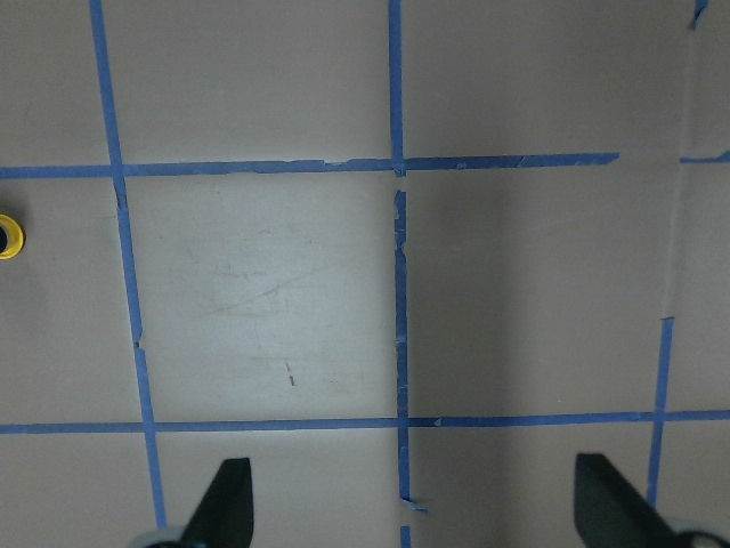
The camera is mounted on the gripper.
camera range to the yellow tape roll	456 mm
